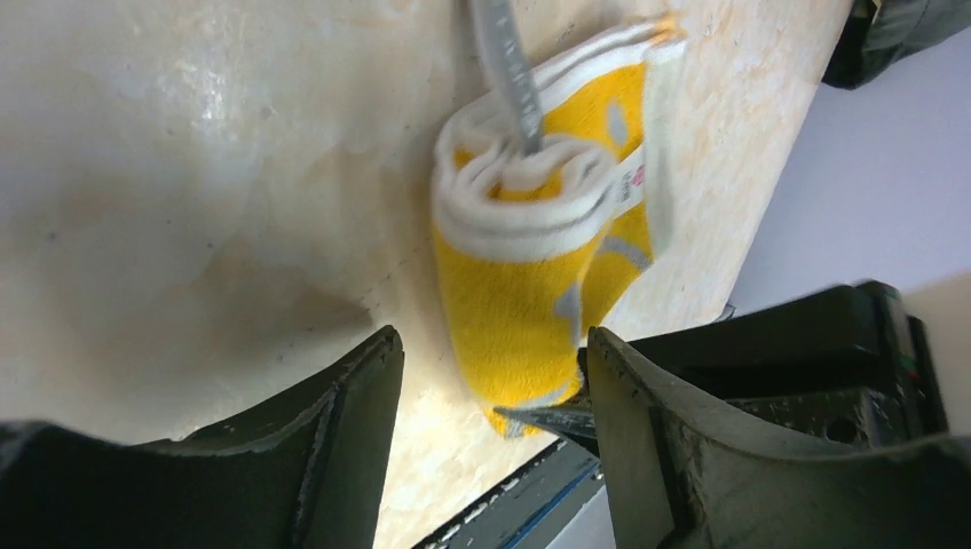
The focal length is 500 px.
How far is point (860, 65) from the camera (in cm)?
61.8
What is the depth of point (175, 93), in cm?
8.8
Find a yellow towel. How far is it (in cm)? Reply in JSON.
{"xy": [547, 240], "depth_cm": 13.5}
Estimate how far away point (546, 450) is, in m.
0.33
